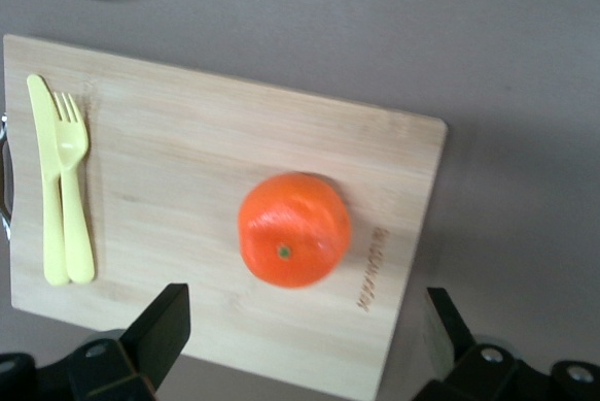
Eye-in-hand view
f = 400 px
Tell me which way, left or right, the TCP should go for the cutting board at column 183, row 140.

Left.

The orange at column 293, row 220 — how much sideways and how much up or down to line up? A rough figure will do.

13 mm to the left and 18 mm up.

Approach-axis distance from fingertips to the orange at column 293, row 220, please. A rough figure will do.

~79 mm.

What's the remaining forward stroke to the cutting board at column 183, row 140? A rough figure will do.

~137 mm.

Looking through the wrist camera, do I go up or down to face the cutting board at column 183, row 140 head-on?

Up.

